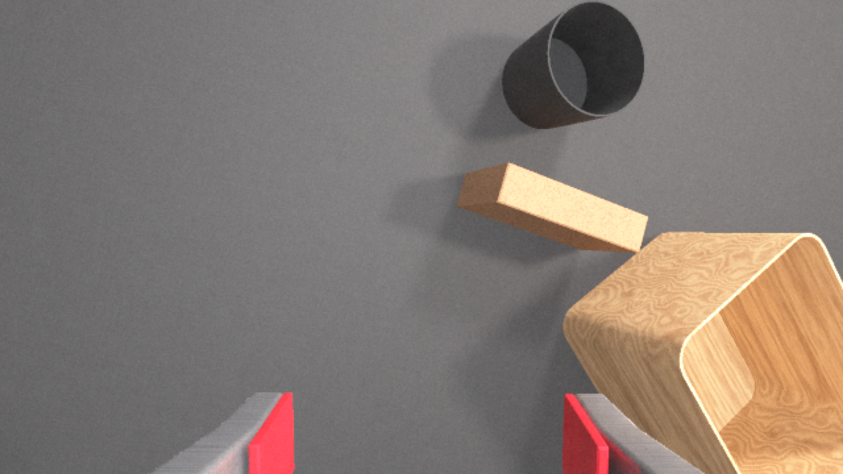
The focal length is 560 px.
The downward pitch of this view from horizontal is 71°.
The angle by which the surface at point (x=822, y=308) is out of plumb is 0°.
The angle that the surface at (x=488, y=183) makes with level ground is 90°.
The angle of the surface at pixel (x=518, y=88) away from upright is 4°.
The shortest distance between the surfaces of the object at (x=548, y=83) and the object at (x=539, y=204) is 39 millimeters.
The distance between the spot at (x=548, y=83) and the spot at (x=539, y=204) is 65 millimeters.
